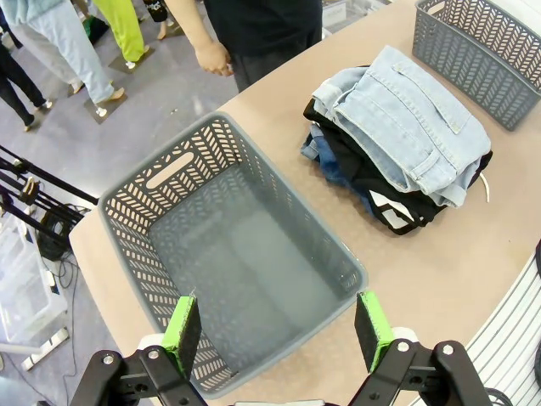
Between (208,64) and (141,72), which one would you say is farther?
(141,72)

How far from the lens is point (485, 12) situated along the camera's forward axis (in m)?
0.476

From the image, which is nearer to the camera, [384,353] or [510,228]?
[384,353]

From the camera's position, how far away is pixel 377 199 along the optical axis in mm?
402

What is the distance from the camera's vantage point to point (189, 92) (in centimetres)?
183.5

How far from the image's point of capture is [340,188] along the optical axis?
47.4 centimetres

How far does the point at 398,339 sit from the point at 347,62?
59.3 cm

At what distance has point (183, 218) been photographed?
19.32 inches

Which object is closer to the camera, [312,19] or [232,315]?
[232,315]

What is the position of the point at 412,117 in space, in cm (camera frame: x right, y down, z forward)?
(18.5, -11.2, 36.2)

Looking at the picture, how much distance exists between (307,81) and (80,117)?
2.109m

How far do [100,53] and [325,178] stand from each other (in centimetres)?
276.5

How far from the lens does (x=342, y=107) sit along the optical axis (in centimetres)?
36.7

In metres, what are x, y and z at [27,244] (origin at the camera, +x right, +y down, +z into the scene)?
(-1.498, 0.252, 1.459)

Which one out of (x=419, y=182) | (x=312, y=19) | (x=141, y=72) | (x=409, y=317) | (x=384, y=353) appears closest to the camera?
(x=384, y=353)

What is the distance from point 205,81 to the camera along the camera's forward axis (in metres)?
1.846

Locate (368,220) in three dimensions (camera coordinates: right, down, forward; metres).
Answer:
(0.147, 0.026, 0.448)

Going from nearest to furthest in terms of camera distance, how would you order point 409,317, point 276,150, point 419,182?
1. point 419,182
2. point 409,317
3. point 276,150

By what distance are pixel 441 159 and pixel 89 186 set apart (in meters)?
1.896

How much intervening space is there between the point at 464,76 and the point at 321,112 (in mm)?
335

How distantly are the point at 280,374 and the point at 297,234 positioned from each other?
205 mm

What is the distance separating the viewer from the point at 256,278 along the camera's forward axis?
0.437m

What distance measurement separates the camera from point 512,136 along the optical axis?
1.500 feet
